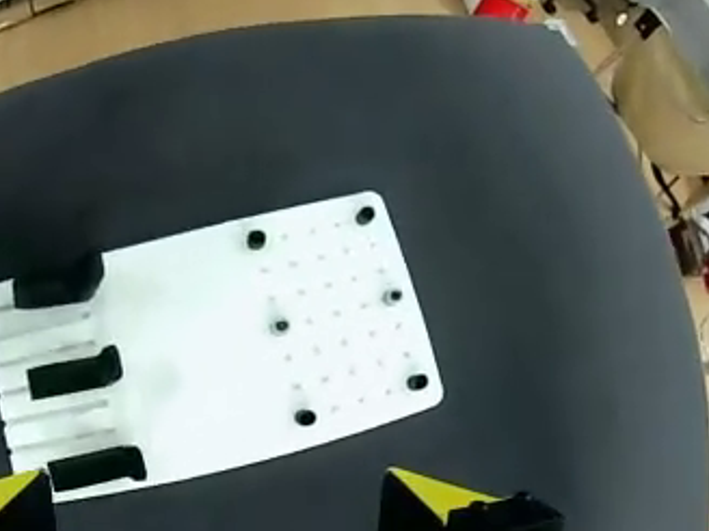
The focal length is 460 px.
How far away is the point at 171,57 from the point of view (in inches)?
13.30

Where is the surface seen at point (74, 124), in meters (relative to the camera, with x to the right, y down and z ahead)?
(-0.211, -0.120, 0.299)

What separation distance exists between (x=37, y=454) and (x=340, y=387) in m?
0.206

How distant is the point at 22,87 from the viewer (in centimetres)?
29.9

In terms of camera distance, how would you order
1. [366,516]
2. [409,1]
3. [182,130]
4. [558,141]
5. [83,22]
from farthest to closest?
1. [409,1]
2. [83,22]
3. [558,141]
4. [182,130]
5. [366,516]

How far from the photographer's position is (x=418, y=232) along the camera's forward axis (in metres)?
0.343

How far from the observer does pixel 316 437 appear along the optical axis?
27.8 centimetres

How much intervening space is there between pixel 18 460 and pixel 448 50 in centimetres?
50.4

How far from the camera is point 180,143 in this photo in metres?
0.315

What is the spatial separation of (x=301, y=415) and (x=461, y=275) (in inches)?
6.27

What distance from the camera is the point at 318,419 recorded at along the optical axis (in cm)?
28.1

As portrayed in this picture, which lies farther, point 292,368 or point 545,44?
point 545,44

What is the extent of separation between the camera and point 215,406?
0.869 feet

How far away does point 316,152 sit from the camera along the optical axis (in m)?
0.340

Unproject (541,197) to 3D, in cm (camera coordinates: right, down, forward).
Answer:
(17.3, -6.4, 39.2)

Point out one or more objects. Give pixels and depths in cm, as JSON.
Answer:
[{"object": "board", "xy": [260, 322], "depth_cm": 28.8}]

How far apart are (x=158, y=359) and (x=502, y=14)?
167.8 centimetres
